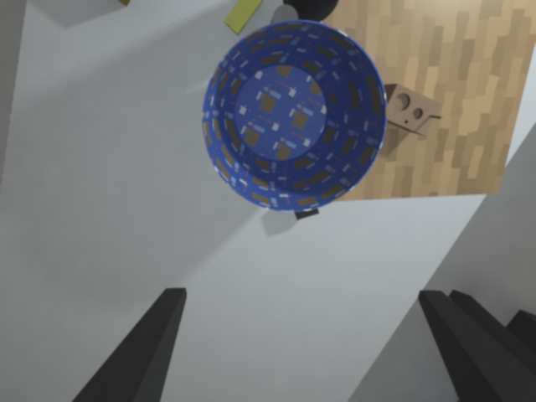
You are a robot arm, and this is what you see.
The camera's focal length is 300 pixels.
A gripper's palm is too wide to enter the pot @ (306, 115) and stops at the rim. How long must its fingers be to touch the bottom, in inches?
7.0
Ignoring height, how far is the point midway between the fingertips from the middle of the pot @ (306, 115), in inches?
2.0
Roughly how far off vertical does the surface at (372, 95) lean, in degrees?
2
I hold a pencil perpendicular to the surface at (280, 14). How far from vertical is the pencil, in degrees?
0
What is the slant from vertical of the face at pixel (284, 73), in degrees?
90
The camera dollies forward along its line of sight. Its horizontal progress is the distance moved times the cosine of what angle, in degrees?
70
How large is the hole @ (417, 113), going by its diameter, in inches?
0.7
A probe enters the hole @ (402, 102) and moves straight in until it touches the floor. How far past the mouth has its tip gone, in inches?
0.3
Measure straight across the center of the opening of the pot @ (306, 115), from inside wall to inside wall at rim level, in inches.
8.7
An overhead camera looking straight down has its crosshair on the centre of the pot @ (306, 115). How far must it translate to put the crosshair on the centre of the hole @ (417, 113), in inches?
8.9
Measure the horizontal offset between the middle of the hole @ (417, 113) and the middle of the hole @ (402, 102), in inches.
1.4
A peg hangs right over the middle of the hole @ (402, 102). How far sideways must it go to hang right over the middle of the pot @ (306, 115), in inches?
7.7
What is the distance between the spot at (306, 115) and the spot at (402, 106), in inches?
6.3
